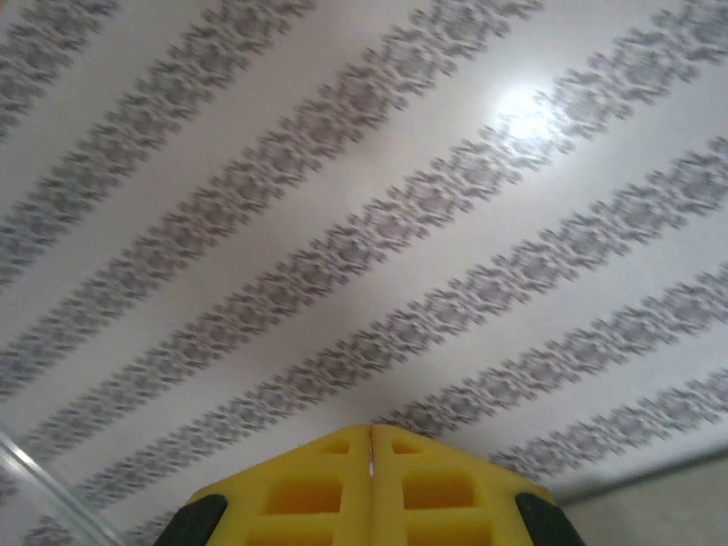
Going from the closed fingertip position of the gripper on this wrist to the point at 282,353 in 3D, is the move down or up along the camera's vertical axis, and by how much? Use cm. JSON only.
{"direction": "down", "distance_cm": 7.2}

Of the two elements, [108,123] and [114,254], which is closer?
[108,123]

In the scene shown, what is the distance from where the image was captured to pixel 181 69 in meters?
0.507

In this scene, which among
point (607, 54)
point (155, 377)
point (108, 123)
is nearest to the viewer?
point (607, 54)

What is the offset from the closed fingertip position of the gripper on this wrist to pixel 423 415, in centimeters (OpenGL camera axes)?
(8.4, -16.1, -54.5)

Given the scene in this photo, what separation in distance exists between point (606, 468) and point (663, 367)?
0.568ft

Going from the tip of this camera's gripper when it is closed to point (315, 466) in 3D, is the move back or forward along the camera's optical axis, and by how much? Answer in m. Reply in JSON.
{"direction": "back", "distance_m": 0.022}

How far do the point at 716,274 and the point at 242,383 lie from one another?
2.040 ft

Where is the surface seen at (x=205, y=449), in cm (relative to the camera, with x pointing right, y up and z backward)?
(-26.5, -28.7, -74.3)

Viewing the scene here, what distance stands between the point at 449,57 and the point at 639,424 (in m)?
0.515

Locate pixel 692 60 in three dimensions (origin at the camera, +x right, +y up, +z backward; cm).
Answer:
(30.7, 20.3, -41.5)

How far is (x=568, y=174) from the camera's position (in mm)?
475

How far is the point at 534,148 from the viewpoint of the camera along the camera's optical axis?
47.2 centimetres

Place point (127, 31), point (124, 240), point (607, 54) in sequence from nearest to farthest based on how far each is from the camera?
point (607, 54) → point (127, 31) → point (124, 240)

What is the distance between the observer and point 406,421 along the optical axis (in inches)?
25.51

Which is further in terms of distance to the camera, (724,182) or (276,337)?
(276,337)

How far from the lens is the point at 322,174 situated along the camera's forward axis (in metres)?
0.526

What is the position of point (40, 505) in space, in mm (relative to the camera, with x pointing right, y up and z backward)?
(-588, -414, -805)

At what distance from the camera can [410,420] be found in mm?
646

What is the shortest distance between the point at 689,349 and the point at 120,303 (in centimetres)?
75.9

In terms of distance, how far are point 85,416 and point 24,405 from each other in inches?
4.59

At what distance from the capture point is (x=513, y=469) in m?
0.646

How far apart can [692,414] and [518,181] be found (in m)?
0.379

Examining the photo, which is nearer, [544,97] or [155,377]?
[544,97]

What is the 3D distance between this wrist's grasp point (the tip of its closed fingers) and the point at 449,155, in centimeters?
44.3

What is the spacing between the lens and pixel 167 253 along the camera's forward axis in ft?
1.988

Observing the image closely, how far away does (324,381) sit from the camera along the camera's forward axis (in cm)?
64.5
